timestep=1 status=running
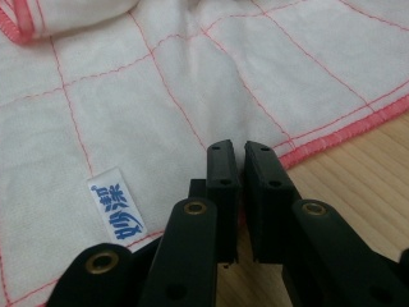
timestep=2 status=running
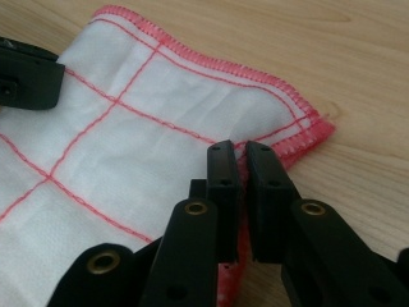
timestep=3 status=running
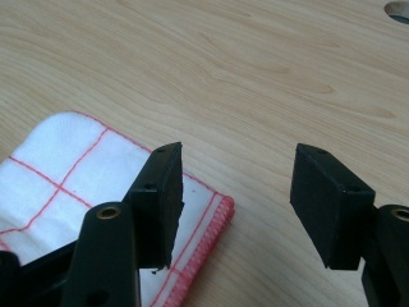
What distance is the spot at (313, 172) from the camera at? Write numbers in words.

Nine centimetres

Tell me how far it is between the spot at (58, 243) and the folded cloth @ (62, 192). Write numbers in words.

Three centimetres

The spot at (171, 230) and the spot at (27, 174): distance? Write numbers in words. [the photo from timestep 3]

Twelve centimetres

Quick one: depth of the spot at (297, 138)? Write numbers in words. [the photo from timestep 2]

Ten centimetres

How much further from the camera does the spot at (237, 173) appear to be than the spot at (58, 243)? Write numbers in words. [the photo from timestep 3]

Four centimetres

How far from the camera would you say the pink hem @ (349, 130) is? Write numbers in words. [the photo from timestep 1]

Thirteen centimetres

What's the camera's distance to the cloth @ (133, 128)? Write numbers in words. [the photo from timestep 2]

Eleven centimetres

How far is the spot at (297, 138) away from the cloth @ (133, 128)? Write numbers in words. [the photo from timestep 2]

Six centimetres

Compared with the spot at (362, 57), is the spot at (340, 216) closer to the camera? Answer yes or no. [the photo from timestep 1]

Yes

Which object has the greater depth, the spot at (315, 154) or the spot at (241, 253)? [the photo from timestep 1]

The spot at (315, 154)

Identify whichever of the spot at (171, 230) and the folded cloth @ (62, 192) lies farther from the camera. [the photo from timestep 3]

The folded cloth @ (62, 192)

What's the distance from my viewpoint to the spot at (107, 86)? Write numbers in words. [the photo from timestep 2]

Thirteen centimetres

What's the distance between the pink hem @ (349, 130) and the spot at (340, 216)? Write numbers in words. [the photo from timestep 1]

Eight centimetres

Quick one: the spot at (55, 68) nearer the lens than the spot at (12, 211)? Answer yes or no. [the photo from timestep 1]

No

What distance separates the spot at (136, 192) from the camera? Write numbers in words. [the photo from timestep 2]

Ten centimetres

